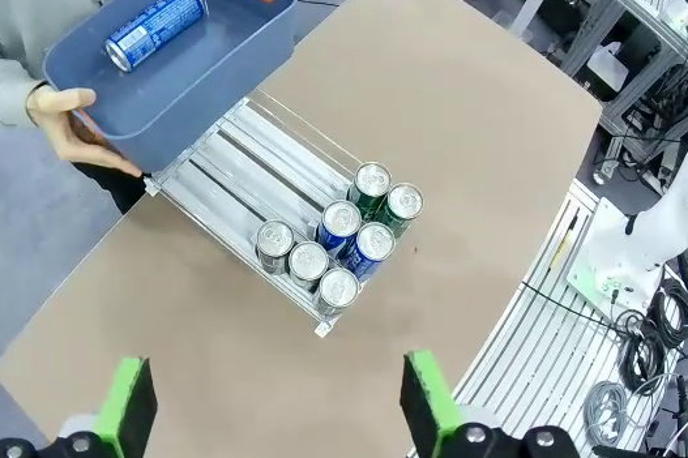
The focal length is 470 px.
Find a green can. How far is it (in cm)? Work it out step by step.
Location: (371, 183)
Edge pixels: (352, 183), (385, 197)
Apparent size = √((385 - 352)² + (197 - 183)²) = 36 px
Actual size ≈ 4.8 cm
Distance = focal length · actual size / apparent size = 470 · 4.8 / 36 = 62.7 cm
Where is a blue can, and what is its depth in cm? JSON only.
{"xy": [179, 9], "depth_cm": 55.5}
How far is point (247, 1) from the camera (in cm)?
59.4
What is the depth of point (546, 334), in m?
0.832
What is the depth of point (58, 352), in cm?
68.3
